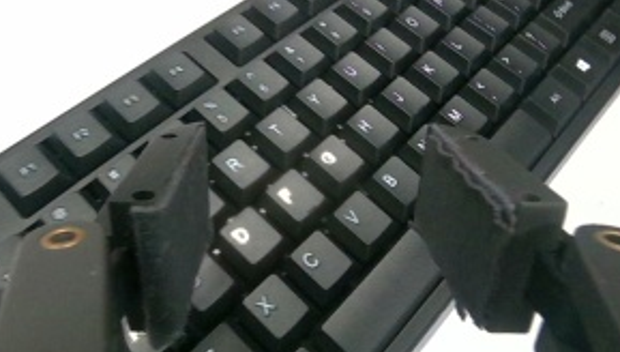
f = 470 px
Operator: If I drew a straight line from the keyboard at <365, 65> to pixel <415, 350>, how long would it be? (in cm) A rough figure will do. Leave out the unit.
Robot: 10
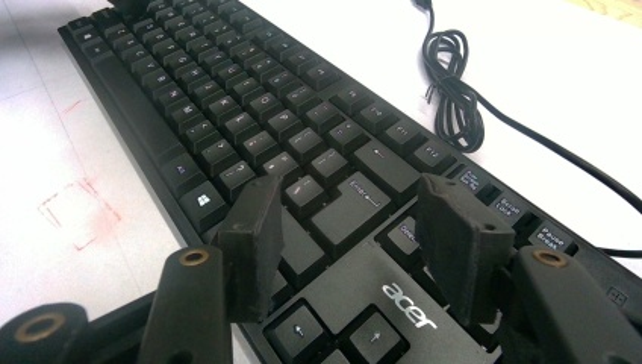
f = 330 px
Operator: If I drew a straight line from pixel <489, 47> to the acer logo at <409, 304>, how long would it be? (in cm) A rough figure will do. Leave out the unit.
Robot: 22
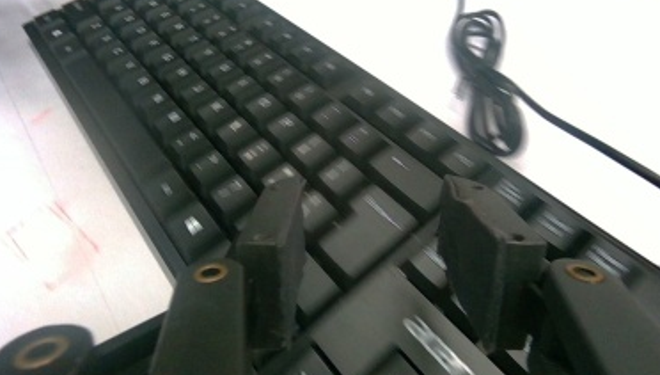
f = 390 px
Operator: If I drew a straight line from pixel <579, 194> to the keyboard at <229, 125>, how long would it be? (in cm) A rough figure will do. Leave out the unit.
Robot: 16
